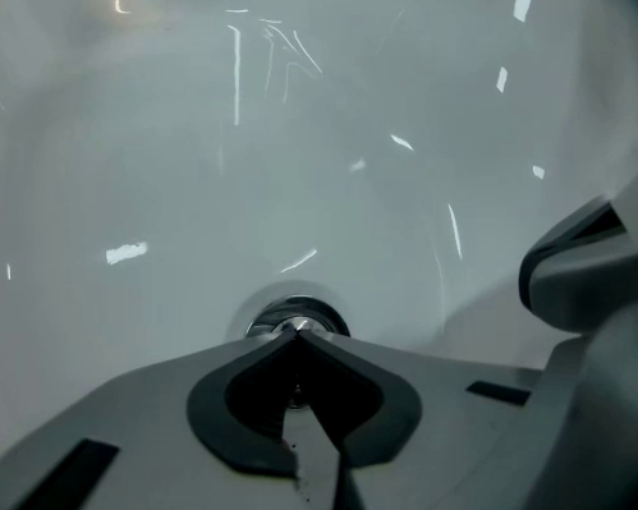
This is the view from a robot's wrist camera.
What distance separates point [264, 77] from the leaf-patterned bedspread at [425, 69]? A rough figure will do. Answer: I don't see the leaf-patterned bedspread anywhere in the frame.
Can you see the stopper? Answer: Yes
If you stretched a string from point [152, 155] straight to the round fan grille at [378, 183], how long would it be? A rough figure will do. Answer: This photo doesn't show any round fan grille.
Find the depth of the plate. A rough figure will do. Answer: This image doesn't seem to have a plate in it.
